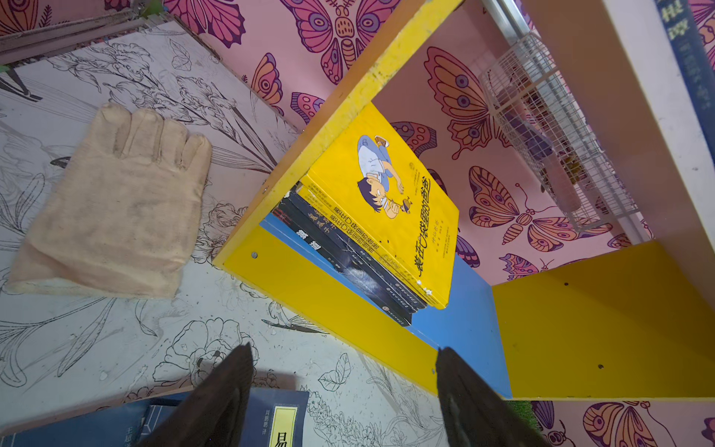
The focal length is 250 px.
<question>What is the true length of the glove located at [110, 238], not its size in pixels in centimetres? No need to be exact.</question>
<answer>approximately 24 cm</answer>
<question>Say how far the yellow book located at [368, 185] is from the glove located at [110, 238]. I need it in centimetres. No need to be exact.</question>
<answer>approximately 29 cm</answer>
